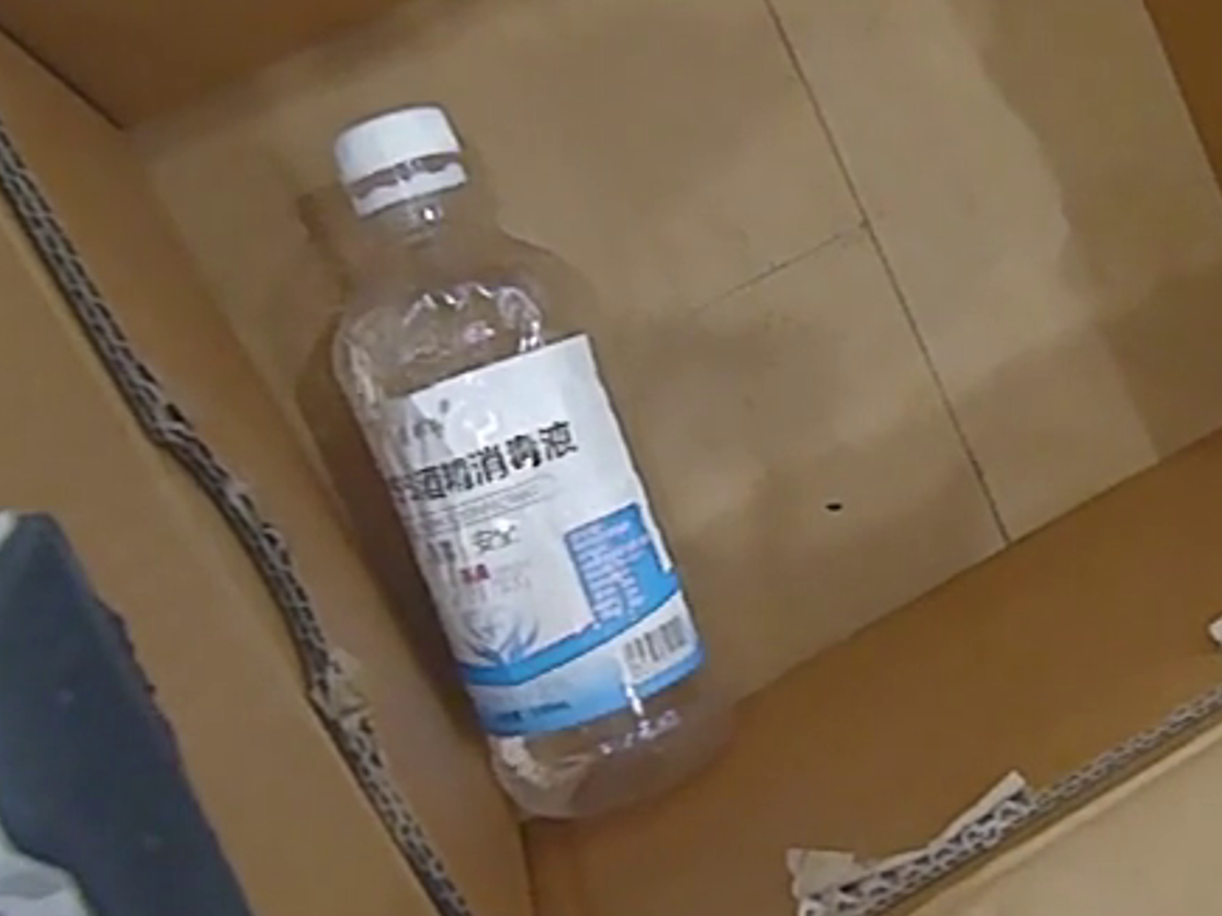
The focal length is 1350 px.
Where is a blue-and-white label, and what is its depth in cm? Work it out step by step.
Pixel: (509, 473)
Edge pixels: (474, 372), (602, 717)
Size in the image = √((602 - 474)² + (717 - 372)²) = 368 px
Real size ≈ 9.1 cm
Depth = focal length × real size / size in the image = 1350 × 9.1 / 368 = 33.4 cm
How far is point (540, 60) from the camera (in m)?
0.379
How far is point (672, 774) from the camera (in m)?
0.353
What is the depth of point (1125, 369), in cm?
43.1
